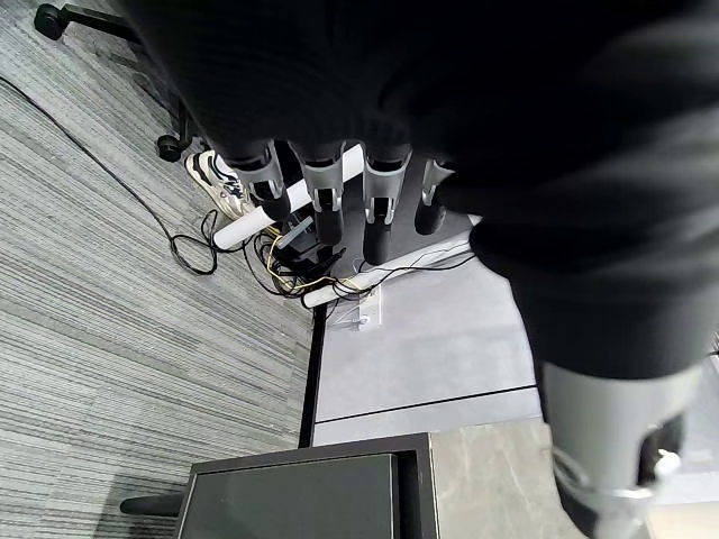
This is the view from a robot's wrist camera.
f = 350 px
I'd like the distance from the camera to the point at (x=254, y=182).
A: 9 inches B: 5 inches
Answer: B: 5 inches
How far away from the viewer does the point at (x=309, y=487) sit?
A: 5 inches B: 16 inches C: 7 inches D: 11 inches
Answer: B: 16 inches
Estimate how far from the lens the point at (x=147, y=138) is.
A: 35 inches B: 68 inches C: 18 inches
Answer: A: 35 inches
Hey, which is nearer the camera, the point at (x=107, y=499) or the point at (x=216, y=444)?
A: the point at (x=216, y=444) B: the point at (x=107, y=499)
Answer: B: the point at (x=107, y=499)
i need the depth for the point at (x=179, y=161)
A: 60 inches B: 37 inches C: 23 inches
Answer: B: 37 inches
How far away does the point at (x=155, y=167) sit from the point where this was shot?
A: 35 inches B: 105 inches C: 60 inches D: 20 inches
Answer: A: 35 inches
